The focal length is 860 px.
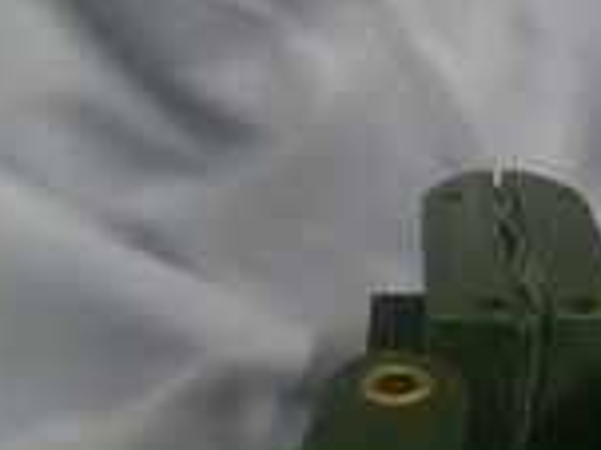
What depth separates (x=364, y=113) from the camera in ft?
0.604

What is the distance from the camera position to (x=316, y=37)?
188mm

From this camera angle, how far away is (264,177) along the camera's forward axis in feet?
0.581

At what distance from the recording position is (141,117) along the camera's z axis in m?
0.185

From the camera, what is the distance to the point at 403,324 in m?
0.090

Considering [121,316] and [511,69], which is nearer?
[121,316]

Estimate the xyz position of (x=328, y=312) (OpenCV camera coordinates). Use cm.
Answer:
(0.6, 1.7, 17.1)

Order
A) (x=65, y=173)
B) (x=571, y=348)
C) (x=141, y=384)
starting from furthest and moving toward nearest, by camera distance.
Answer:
(x=65, y=173), (x=141, y=384), (x=571, y=348)

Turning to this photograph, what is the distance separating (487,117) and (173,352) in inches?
3.37

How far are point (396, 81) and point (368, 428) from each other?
130 mm

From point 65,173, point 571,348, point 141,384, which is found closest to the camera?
point 571,348

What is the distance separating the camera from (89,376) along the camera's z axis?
15.5 centimetres

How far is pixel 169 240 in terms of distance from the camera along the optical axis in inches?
6.84

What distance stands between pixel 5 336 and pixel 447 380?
0.353ft

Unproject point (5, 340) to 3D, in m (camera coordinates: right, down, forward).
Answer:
(-0.051, 0.020, 0.158)

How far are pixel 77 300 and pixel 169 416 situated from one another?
2.8 cm

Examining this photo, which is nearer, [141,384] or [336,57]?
[141,384]

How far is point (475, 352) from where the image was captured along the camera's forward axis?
7.9cm

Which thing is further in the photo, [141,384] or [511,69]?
[511,69]

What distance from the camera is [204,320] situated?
163mm

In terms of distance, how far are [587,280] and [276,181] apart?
10.0cm

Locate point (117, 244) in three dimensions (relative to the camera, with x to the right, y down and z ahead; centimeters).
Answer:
(-3.4, 0.4, 17.0)

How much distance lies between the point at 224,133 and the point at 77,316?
4.7 cm
